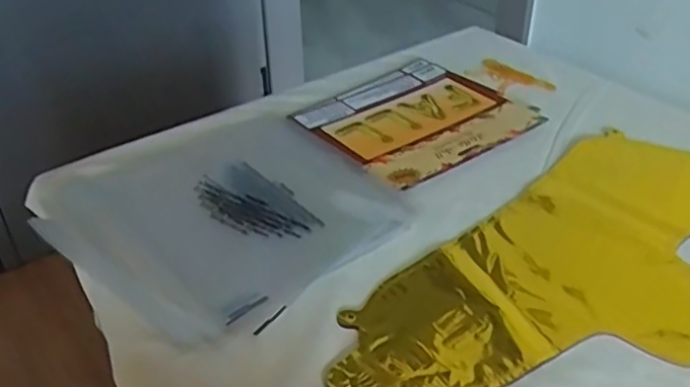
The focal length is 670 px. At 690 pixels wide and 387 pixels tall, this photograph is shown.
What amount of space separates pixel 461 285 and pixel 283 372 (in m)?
0.142

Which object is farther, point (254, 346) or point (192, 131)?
point (192, 131)

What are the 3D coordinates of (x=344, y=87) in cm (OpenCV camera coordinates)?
(-0.1, -11.4, 71.4)

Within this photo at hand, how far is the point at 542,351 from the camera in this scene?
1.390ft

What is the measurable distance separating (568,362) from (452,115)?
309 mm

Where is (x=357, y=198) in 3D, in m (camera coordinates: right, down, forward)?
(0.010, 0.004, 0.538)

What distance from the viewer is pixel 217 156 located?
592 millimetres

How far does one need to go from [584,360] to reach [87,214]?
38.5cm

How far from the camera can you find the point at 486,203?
21.55 inches

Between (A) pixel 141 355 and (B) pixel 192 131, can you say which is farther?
(B) pixel 192 131

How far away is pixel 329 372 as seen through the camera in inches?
16.01

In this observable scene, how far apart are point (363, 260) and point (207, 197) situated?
0.489 feet

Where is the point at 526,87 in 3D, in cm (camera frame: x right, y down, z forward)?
(19.7, -11.5, 72.4)

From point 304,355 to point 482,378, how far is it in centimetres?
11.0

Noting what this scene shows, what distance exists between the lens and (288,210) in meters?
0.531

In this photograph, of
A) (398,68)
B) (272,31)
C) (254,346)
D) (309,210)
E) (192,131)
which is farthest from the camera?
(272,31)

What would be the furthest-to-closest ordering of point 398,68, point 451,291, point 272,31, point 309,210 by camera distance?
point 272,31 → point 398,68 → point 309,210 → point 451,291

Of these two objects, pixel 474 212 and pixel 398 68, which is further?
pixel 398 68

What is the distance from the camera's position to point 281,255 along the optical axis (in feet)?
1.587

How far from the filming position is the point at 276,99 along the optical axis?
0.687 meters

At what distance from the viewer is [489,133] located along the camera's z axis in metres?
0.633

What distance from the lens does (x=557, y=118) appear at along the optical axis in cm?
65.8

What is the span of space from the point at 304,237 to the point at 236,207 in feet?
0.229
